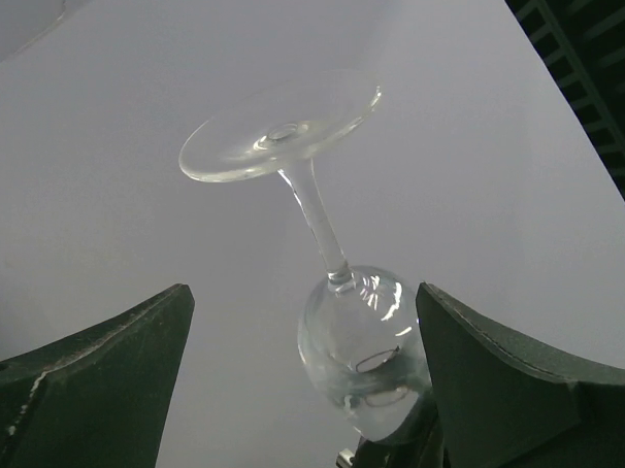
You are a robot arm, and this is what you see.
Which is more close to camera, the spot at (156, 378) or the spot at (316, 398)?
Answer: The spot at (156, 378)
In this picture, how far from the camera is the spot at (146, 166)? Roughly is fine.
Answer: 64 cm
What's the distance to the spot at (598, 273) from the camera position? Roughly is fine.
Answer: 59 cm
Depth of the spot at (605, 127) from the viewer? Roughly is fine.
Answer: 200 cm
